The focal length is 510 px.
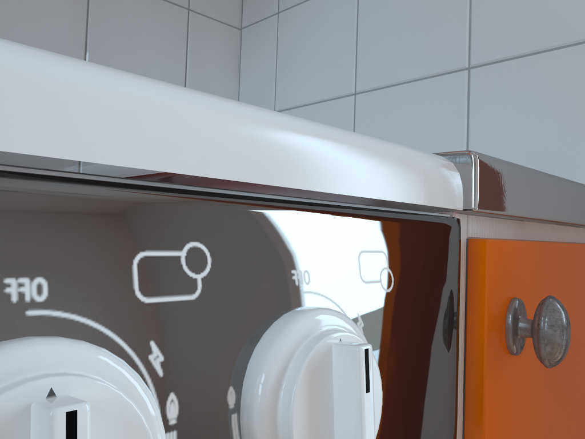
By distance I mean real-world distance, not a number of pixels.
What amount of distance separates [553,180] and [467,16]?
0.40 metres

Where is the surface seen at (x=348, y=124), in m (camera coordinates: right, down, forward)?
(0.11, -0.14, 0.80)

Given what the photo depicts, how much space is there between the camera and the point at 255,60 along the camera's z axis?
3.21 ft

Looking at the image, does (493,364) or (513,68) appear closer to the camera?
(493,364)

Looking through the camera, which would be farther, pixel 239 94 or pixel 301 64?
pixel 239 94

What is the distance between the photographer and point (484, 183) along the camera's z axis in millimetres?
277

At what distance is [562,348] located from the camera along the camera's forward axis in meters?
0.28

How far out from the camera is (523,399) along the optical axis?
311 mm

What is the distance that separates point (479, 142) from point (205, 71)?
0.54 m

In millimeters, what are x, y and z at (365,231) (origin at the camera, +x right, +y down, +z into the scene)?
(35, 7, 202)

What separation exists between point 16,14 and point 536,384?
0.79 metres

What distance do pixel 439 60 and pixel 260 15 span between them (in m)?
0.42

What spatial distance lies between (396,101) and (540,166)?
0.23m

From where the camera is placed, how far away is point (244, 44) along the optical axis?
101cm

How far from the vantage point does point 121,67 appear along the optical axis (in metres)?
0.85

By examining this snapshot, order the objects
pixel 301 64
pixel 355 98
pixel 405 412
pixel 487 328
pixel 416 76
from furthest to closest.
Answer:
pixel 301 64
pixel 355 98
pixel 416 76
pixel 487 328
pixel 405 412

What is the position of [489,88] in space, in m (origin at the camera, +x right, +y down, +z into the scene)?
(0.27, -0.16, 0.64)

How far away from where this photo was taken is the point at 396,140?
73 cm

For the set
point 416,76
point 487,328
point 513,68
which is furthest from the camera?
point 416,76

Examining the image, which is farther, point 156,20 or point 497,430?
point 156,20

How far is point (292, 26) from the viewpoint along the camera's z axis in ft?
2.98

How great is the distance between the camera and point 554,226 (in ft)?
1.26

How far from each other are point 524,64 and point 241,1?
2.00 feet
